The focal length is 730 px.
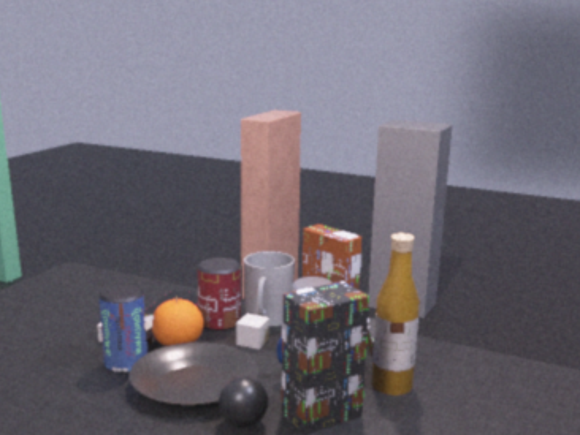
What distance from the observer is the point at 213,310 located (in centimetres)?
122.6

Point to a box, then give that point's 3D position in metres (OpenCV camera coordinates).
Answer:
(324,355), at (0.043, 0.178, 0.917)

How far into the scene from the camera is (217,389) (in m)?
1.036

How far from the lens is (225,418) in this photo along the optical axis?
933mm

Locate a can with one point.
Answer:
(219, 293)

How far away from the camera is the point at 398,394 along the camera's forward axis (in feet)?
3.415

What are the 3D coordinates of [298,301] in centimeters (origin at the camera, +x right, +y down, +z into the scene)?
(1.1, 10.8, 91.0)

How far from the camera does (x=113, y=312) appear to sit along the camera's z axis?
41.54 inches

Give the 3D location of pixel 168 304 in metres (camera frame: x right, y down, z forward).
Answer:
(-0.196, 0.143, 1.157)

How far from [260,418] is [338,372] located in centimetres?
11.8

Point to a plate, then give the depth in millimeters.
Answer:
(190, 372), 1085 millimeters

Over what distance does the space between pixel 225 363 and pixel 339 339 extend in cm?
25.2

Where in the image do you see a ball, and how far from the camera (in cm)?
(243,402), 91.8 cm

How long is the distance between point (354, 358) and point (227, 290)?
13.33 inches

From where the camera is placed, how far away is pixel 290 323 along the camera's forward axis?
92.7 centimetres

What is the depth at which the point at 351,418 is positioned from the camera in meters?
0.971

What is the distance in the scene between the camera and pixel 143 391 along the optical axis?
993mm

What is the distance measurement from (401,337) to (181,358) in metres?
0.344
